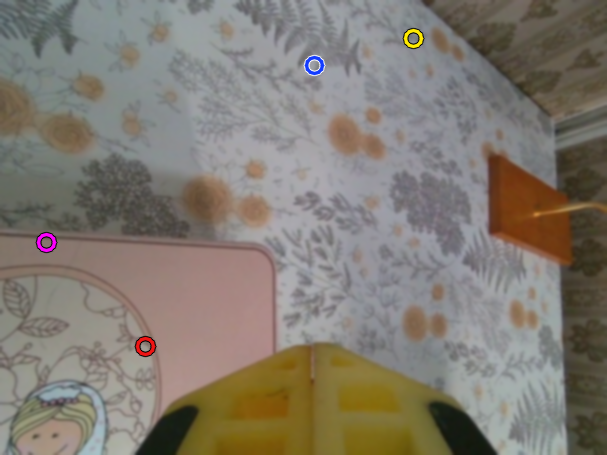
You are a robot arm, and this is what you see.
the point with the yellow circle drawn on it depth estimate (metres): 0.498
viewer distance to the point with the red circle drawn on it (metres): 0.182
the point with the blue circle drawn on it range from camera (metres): 0.390
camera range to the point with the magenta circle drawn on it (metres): 0.166
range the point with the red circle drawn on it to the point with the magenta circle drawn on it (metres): 0.067
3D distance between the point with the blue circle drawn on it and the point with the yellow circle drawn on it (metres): 0.194
